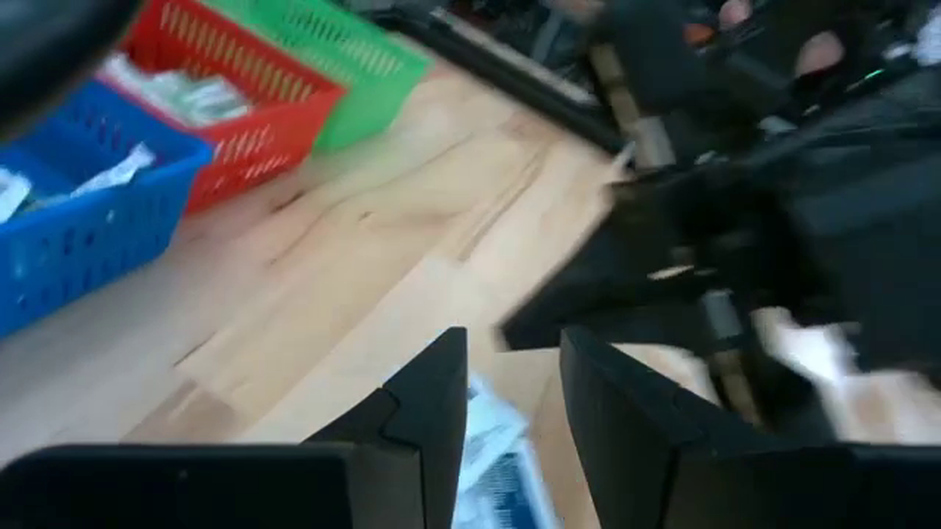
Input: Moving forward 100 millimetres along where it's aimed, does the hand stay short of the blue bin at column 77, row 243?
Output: no
